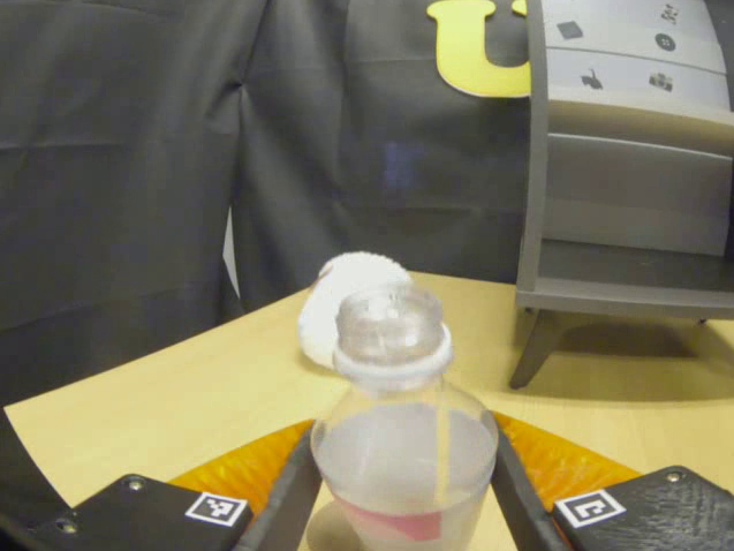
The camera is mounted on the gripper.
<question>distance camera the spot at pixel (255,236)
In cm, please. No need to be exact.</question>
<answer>about 107 cm</answer>
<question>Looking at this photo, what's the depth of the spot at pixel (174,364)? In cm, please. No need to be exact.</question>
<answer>about 45 cm</answer>
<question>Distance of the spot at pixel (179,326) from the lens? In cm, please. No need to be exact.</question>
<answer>about 90 cm</answer>
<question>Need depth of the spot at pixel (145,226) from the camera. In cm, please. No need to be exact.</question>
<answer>about 78 cm</answer>
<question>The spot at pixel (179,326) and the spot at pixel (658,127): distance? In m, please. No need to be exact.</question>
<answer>about 1.10 m</answer>
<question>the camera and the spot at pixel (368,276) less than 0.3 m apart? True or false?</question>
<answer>false</answer>
